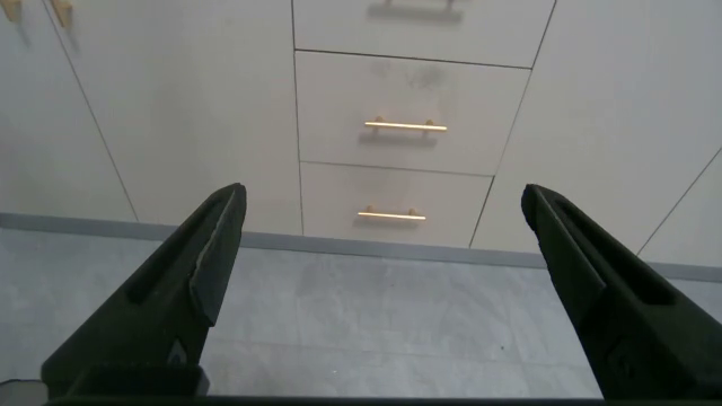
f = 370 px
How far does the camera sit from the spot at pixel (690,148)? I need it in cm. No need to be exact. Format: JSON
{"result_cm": 70}

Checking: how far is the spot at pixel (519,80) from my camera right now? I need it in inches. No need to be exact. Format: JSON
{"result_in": 25}

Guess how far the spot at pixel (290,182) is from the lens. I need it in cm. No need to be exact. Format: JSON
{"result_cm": 79}

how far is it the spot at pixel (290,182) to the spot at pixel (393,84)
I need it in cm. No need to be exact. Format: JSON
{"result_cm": 30}

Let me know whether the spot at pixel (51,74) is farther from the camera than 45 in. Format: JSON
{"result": false}

